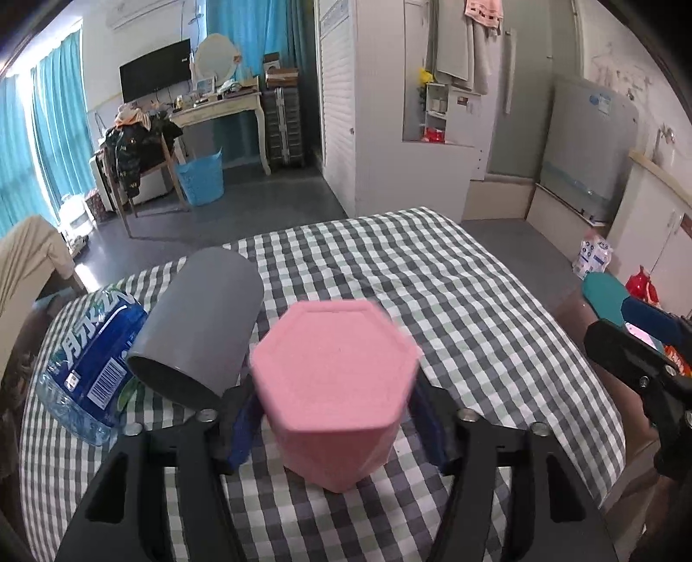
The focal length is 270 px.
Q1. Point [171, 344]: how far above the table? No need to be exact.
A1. 0.06 m.

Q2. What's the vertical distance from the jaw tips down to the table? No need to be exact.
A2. 0.04 m.

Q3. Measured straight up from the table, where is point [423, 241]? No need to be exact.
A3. 0.00 m.

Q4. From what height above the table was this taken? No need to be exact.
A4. 0.16 m.

